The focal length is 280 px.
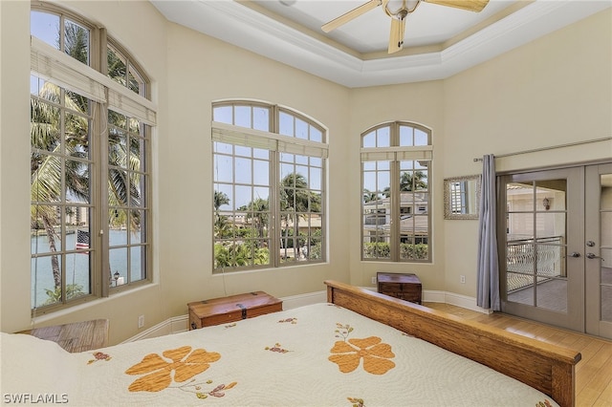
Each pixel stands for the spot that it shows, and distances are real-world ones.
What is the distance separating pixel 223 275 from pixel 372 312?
77.3 inches

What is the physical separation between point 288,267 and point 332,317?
2.07 meters

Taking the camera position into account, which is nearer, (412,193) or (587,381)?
(587,381)

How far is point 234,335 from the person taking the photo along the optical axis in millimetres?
1570

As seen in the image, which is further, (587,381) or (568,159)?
(568,159)

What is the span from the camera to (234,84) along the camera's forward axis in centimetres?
345

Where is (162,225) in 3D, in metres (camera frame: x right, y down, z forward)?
(-1.45, 0.23, 2.86)

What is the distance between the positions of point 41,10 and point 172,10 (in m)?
1.16

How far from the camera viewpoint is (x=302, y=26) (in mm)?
3496

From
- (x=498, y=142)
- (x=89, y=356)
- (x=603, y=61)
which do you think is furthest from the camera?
(x=498, y=142)

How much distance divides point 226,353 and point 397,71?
13.4ft

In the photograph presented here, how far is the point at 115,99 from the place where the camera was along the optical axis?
7.82 ft

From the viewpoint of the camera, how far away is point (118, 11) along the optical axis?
2.36 meters

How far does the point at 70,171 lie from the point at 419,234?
419cm

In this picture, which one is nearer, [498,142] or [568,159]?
[568,159]

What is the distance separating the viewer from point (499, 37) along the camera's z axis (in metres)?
3.31

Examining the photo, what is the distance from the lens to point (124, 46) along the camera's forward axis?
8.18 feet

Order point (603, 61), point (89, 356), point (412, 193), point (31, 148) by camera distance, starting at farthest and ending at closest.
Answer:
1. point (412, 193)
2. point (603, 61)
3. point (31, 148)
4. point (89, 356)

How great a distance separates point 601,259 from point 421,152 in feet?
7.62

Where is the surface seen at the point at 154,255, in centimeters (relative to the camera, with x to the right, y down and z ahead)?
(-150, 52, 282)

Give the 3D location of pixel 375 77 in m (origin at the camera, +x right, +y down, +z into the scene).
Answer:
(1.03, -1.86, 4.20)

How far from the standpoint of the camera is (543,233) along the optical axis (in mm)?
3348

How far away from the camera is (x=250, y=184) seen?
143 inches
